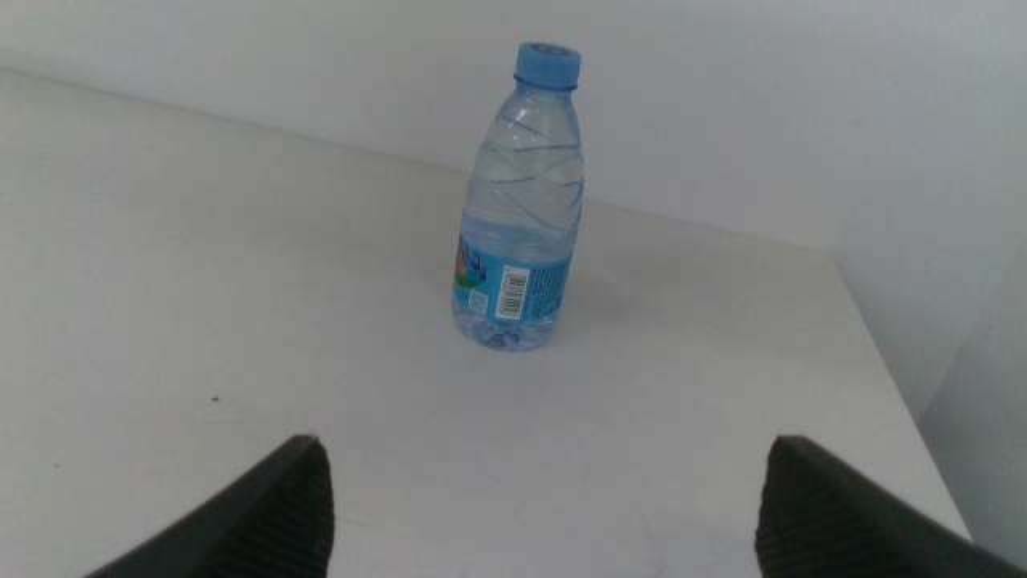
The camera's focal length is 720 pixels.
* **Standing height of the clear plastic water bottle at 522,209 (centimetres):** 16
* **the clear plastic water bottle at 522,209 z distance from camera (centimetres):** 38
